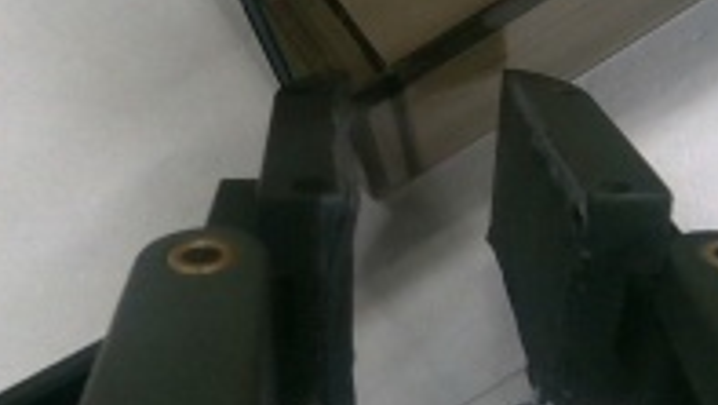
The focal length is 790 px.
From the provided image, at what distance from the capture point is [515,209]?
91mm

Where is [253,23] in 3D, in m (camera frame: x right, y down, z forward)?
(-0.011, -0.019, 0.084)

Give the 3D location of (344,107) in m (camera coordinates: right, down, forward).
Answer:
(-0.002, -0.011, 0.090)

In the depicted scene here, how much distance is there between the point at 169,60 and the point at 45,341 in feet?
0.161

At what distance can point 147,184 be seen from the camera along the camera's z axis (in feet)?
0.408

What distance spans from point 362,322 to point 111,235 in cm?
4.2

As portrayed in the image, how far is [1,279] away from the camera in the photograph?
4.81 inches

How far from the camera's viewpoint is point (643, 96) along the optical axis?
4.62 inches

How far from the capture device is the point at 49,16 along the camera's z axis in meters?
0.139

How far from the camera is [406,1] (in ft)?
0.397

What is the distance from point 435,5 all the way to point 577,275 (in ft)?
0.193

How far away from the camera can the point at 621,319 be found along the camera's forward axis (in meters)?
0.077

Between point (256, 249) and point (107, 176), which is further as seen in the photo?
point (107, 176)

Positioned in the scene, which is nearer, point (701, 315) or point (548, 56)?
point (701, 315)

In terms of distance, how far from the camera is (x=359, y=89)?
0.092 m

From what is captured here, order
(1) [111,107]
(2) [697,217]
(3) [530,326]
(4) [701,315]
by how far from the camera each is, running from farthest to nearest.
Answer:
(1) [111,107]
(2) [697,217]
(3) [530,326]
(4) [701,315]

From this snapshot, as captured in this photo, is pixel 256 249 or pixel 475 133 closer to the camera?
pixel 256 249

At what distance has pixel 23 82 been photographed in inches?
5.31

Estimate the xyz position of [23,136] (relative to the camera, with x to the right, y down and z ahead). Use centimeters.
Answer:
(-5.5, -1.1, 13.1)

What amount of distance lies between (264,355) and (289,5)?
0.039 meters

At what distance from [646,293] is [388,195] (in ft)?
0.161

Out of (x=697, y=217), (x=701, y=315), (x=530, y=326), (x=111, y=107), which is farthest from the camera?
(x=111, y=107)

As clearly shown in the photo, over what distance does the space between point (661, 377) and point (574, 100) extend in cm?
3.4
